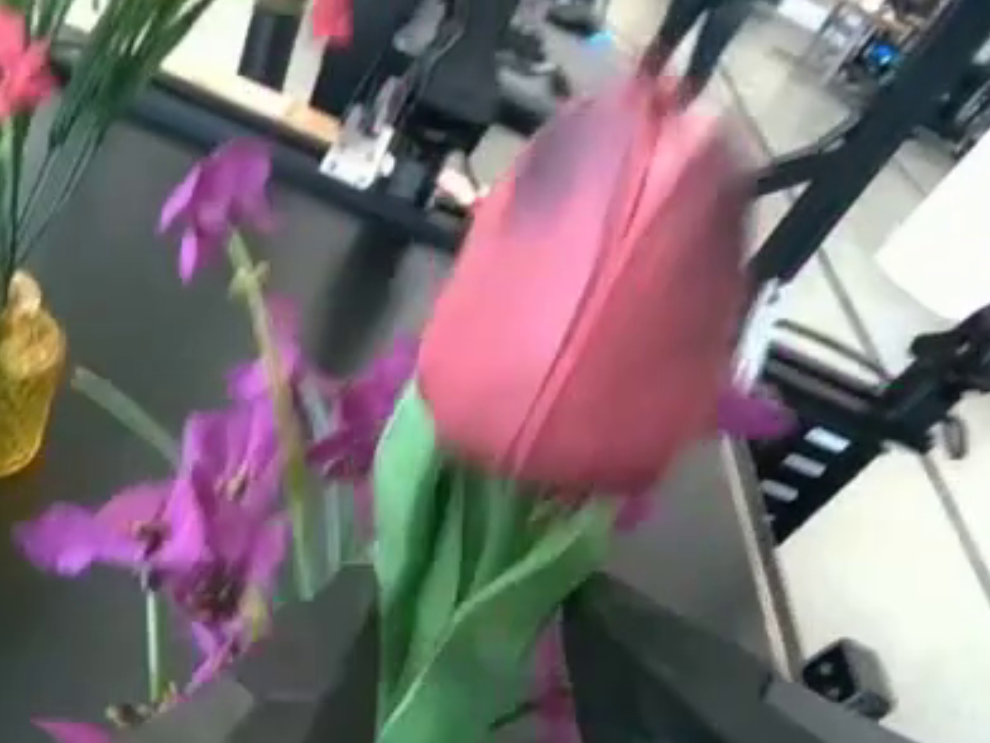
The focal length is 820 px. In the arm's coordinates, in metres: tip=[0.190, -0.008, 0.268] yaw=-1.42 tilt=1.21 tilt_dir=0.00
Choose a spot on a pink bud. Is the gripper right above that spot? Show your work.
Pink bud: pixel (599, 284)
Going straight down, the gripper lands at: (476, 600)
Offset right in the picture: about -0.009 m (measured parallel to the ground, though from here the point appears right of the landing spot)
Offset up in the picture: about 0.002 m
Picture right, in the arm's axes = (cos(yaw), sin(yaw)) = (cos(-1.42), sin(-1.42)) = (0.150, -0.989)
Picture up, in the arm's axes = (-sin(yaw), cos(yaw)) = (0.989, 0.150)
Move = offset right * picture right + offset up * picture up = -0.009 * (0.150, -0.989) + 0.002 * (0.989, 0.150) = (0.001, 0.009) m
New position = tip + move = (0.190, -0.008) + (0.001, 0.009) = (0.191, 0.001) m
Distance to move = sqrt(0.001^2 + 0.009^2) = 0.009 m
Lined up (within 0.02 m)? 0.009 < 0.02, so yes
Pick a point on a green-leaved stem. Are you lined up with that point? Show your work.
Green-leaved stem: pixel (433, 665)
Going straight down, the gripper lands at: (476, 600)
Offset right in the picture: about -0.006 m
Offset up in the picture: about -0.010 m
Picture right, in the arm's axes = (cos(yaw), sin(yaw)) = (cos(-1.42), sin(-1.42)) = (0.150, -0.989)
Picture up, in the arm's axes = (-sin(yaw), cos(yaw)) = (0.989, 0.150)
Move = offset right * picture right + offset up * picture up = -0.006 * (0.150, -0.989) + (-0.010) * (0.989, 0.150) = (-0.011, 0.004) m
New position = tip + move = (0.190, -0.008) + (-0.011, 0.004) = (0.179, -0.004) m
Distance to move = sqrt((-0.011)^2 + 0.004^2) = 0.012 m
Lined up (within 0.02 m)? 0.012 < 0.02, so yes
